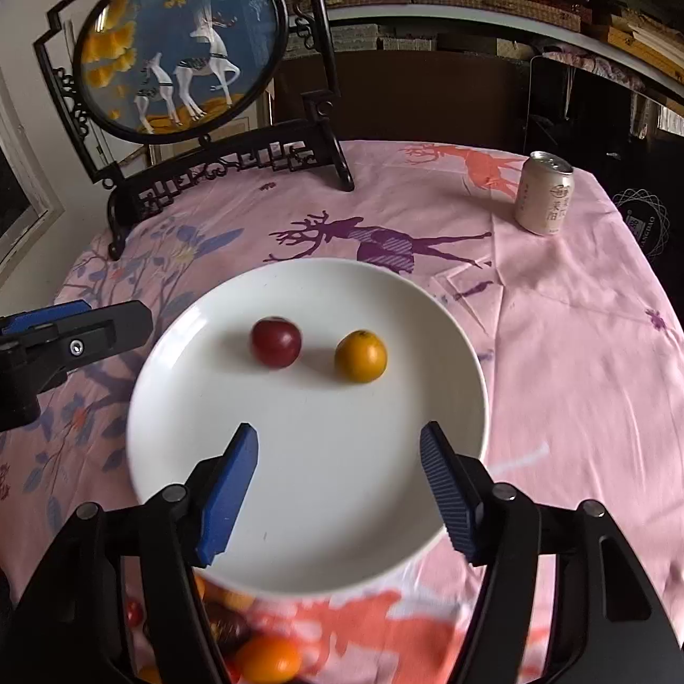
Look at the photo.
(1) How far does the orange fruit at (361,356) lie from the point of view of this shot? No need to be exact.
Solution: 8 inches
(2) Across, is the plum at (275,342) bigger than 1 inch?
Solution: yep
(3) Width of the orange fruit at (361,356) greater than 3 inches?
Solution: nope
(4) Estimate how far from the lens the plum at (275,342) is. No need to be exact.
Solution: 9 inches
